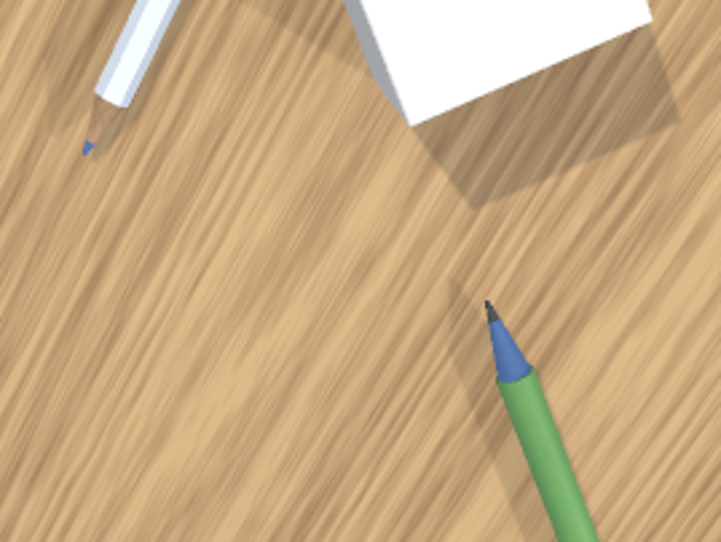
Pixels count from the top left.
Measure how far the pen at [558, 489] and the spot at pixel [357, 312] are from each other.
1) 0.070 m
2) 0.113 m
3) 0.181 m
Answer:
1
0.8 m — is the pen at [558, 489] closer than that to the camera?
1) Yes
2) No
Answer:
1
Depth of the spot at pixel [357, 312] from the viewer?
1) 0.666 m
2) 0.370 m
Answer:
2
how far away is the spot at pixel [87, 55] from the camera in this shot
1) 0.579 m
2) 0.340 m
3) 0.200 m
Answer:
2
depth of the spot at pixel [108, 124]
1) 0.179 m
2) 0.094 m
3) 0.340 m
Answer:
3
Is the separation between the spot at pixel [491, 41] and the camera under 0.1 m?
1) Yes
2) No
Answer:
2
